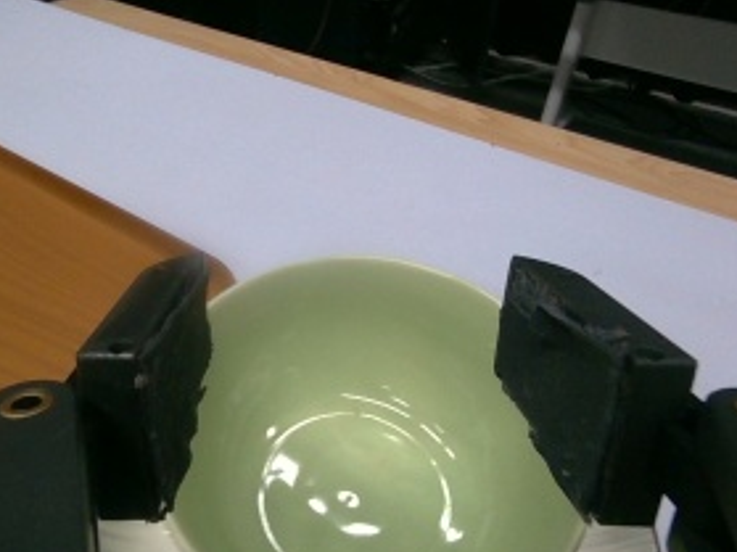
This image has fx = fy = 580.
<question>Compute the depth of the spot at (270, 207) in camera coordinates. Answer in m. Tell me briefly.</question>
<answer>The depth of the spot at (270, 207) is 0.343 meters.</answer>
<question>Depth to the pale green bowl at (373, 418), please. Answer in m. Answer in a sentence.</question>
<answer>From the lens, the pale green bowl at (373, 418) is about 0.216 meters away.</answer>
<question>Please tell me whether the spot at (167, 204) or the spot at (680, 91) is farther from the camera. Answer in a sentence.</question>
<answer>Between the spot at (167, 204) and the spot at (680, 91), the more distant from the lens is the spot at (680, 91).</answer>
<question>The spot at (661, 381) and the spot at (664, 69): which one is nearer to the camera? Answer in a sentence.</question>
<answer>Of the spot at (661, 381) and the spot at (664, 69), the camera is closer to the spot at (661, 381).</answer>
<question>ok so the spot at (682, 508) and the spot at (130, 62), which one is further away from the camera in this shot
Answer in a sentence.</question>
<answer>Between the spot at (682, 508) and the spot at (130, 62), the object deeper in the scene is the spot at (130, 62).</answer>
